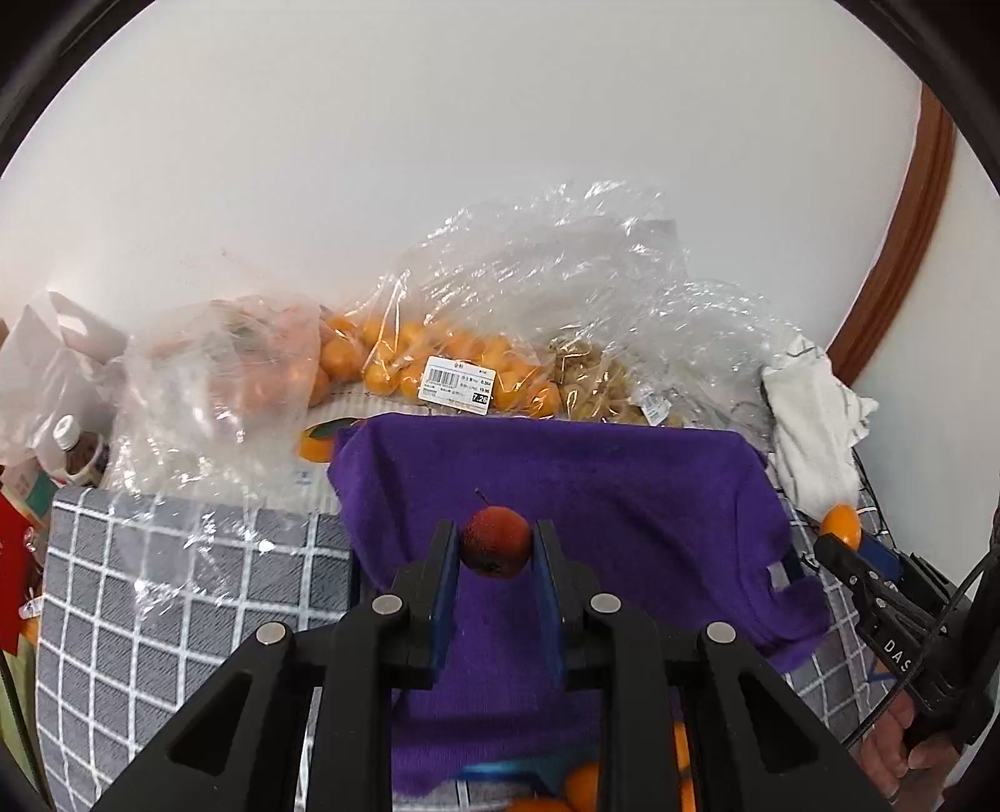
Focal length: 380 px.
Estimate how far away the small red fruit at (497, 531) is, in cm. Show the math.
True size ≈ 2.2 cm
Endpoints: (494, 577), (499, 506)
Apparent size = sqrt((499 - 494)^2 + (577 - 506)^2) = 71 px
Depth = focal length * true size / apparent size = 380 * 2.2 / 71 = 11.8 cm
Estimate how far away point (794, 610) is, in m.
0.209
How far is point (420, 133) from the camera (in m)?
0.239
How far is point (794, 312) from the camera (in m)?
0.413
